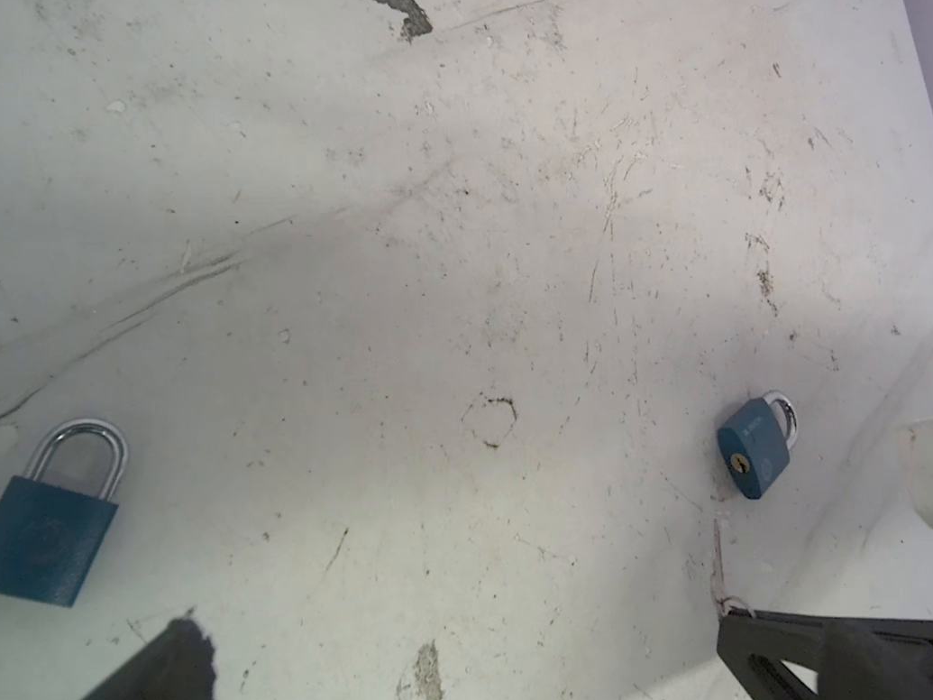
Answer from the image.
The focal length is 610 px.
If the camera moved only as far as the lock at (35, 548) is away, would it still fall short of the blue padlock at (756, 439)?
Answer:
yes
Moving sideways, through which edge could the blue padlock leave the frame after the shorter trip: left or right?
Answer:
right
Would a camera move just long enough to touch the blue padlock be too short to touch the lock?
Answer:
no
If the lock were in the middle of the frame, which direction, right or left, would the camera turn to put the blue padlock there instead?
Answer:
right
